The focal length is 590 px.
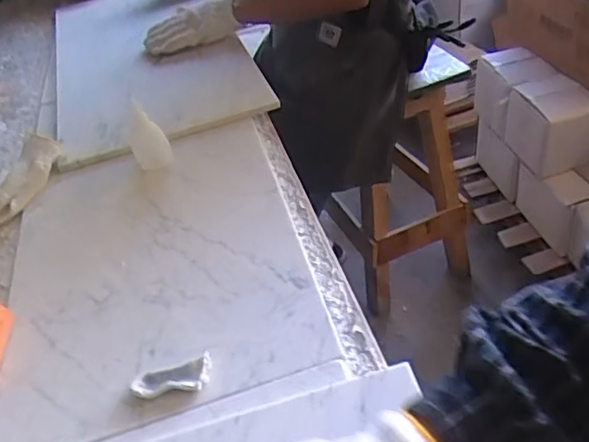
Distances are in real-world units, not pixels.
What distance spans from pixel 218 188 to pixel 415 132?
827 millimetres

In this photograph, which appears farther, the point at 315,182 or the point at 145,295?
the point at 315,182

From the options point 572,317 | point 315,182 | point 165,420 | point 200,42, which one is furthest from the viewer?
point 315,182

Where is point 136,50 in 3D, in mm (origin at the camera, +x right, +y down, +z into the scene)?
(-253, -275, 953)

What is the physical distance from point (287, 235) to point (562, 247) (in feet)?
3.334

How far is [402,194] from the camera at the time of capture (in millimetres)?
1584

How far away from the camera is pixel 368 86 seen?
104.4 centimetres

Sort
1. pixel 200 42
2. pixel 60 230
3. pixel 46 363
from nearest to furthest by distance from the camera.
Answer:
pixel 46 363 → pixel 60 230 → pixel 200 42

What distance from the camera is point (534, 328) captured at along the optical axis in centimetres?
31.9

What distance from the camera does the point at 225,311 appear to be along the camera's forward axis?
1.873 ft

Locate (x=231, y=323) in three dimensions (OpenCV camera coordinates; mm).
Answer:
(-57, 94, 559)

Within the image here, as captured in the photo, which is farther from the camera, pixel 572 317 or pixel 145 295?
pixel 145 295

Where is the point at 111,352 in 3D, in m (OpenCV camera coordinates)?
(-0.165, 0.119, 0.558)

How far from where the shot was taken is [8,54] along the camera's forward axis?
1080 mm

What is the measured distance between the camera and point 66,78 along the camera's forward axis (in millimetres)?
954

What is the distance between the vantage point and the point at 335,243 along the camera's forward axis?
1587mm

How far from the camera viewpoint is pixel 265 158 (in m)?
0.742

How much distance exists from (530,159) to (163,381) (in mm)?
1192

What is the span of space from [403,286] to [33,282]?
1.022 m

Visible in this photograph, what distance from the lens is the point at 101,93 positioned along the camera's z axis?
0.890m

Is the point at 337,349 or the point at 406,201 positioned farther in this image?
the point at 406,201

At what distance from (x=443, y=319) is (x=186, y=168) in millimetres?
950

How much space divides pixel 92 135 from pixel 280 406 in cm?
50.8
